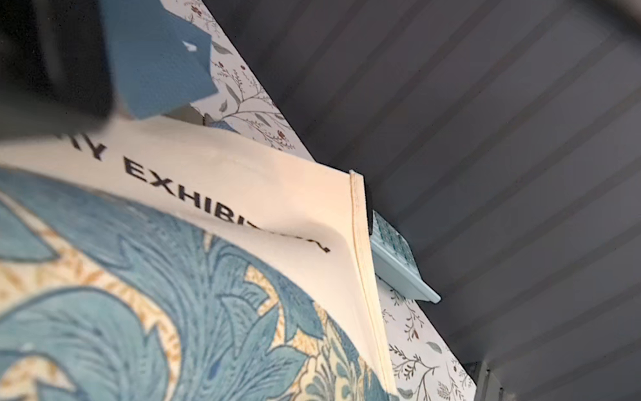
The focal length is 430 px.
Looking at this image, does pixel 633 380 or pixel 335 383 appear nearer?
pixel 335 383

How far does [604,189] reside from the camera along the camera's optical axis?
1.532 feet

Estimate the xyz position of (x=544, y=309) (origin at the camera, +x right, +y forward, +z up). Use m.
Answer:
(0.281, 0.514, -0.129)

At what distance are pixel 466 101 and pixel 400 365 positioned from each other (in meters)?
0.297

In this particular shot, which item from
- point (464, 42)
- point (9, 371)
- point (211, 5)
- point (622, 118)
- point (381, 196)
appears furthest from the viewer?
point (211, 5)

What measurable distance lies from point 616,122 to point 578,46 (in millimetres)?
85

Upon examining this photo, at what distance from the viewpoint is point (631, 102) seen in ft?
1.467

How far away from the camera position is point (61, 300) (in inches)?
2.75

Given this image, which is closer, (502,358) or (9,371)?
(9,371)

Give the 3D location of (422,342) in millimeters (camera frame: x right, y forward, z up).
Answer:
(116, 471, -152)

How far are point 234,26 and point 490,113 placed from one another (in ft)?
1.205

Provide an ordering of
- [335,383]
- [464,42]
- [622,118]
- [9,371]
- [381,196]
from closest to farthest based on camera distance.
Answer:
1. [9,371]
2. [335,383]
3. [622,118]
4. [464,42]
5. [381,196]

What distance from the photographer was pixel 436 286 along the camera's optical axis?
1.876 ft

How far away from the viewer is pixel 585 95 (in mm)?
465

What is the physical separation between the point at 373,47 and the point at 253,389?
516 mm

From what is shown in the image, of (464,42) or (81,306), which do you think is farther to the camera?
(464,42)

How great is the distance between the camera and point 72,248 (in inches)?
2.96

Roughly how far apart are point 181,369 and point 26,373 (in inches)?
1.10

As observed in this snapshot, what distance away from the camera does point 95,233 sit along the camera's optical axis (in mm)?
80

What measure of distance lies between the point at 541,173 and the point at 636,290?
16.5 centimetres

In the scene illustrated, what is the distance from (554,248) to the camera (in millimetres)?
498

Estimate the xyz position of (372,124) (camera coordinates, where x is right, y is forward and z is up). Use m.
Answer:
(0.069, 0.578, 0.089)

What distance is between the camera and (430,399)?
16.30 inches
